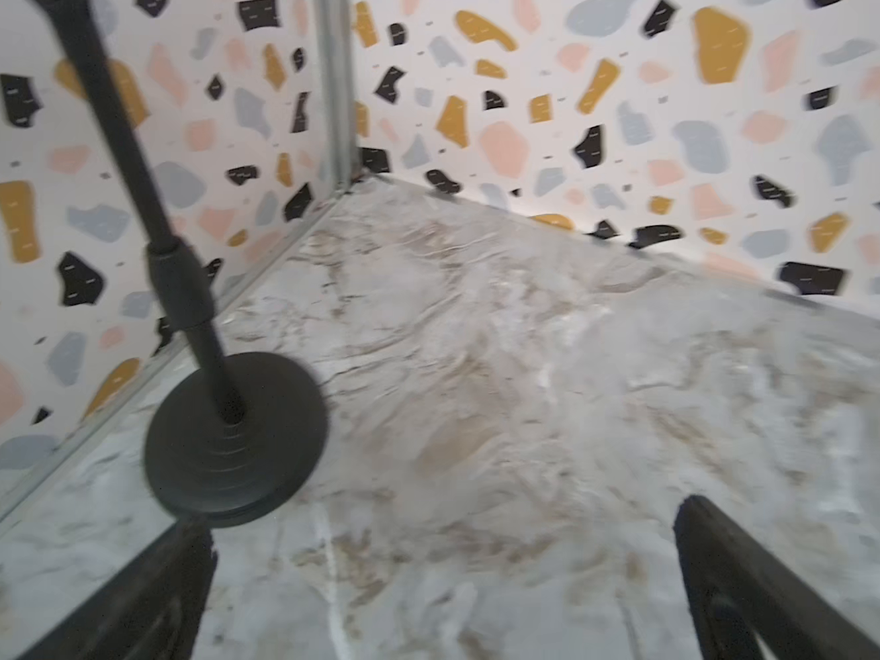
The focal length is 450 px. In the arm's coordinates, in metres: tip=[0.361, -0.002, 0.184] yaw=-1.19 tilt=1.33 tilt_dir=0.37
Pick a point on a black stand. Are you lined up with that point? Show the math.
Black stand: at (232, 435)
Going straight down, the gripper lands: below the picture
Gap right in the picture ~ -0.113 m
Gap up in the picture ~ 0.113 m
Picture right, in the arm's axes = (cos(yaw), sin(yaw)) = (cos(-1.19), sin(-1.19)) = (0.372, -0.928)
Picture up, in the arm's axes = (-sin(yaw), cos(yaw)) = (0.928, 0.372)
Move = gap right * picture right + gap up * picture up = -0.113 * (0.372, -0.928) + 0.113 * (0.928, 0.372) = (0.063, 0.147) m
Target = tip + move = (0.361, -0.002) + (0.063, 0.147) = (0.424, 0.145) m
Distance to move = sqrt(0.063**2 + 0.147**2) = 0.160 m
Lined up (within 0.02 m)? 0.160 >= 0.02, so no
